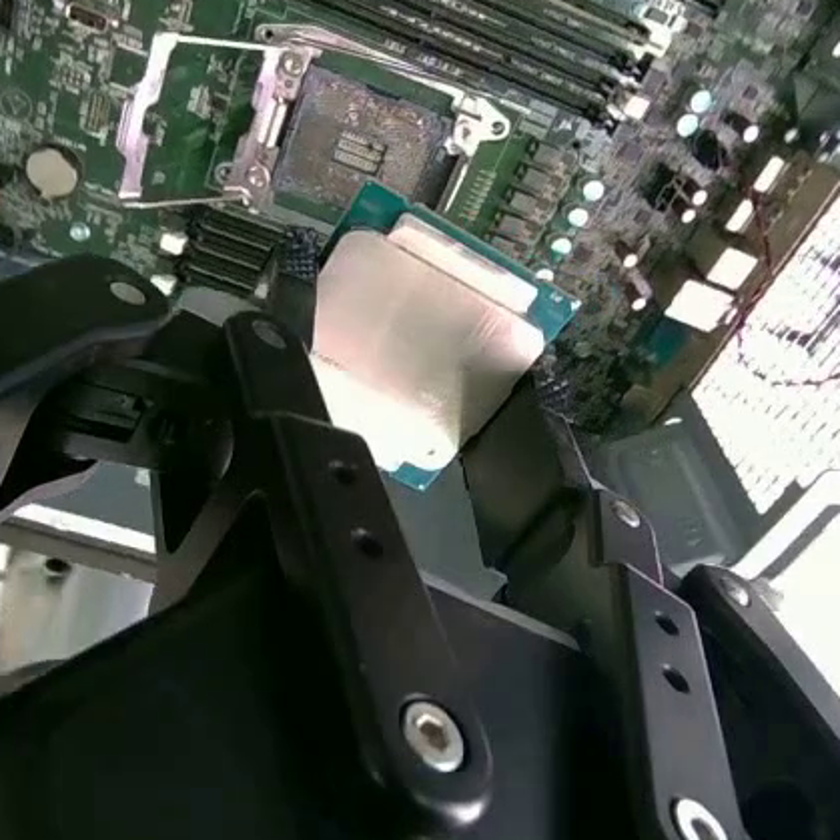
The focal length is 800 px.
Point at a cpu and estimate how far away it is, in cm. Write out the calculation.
Location: (442, 313)
Edges: (316, 280), (503, 401)
Span in pixels = sqrt((503 - 316)^2 + (401 - 280)^2) = 223 px
Physical span: about 4.3 cm
Distance = focal length * physical span / span in pixels = 800 * 4.3 / 223 = 15.4 cm
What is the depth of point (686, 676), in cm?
8.5
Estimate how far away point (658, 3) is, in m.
0.280
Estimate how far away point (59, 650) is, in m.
0.393
